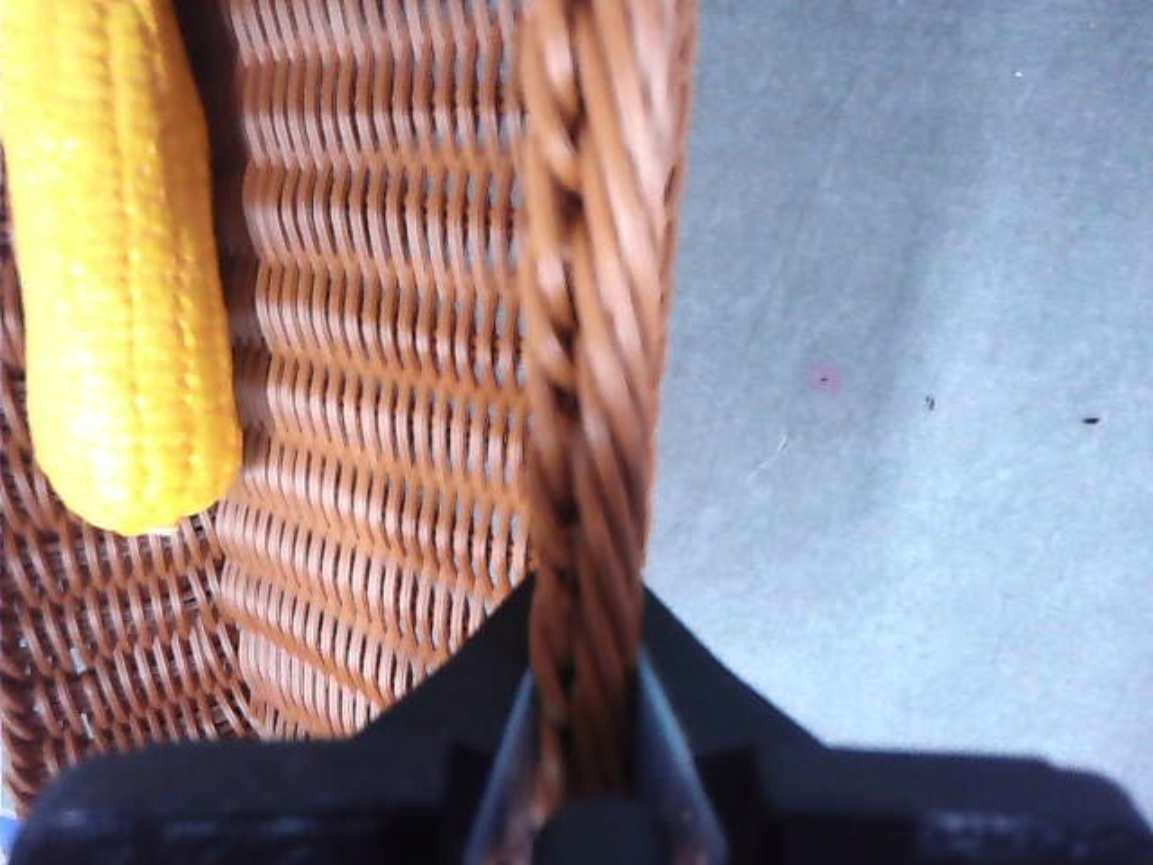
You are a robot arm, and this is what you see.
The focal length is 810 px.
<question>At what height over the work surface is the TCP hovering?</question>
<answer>The tips are 18.2 centimeters up.</answer>
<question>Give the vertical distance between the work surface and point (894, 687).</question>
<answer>It's 0.0 centimeters up.</answer>
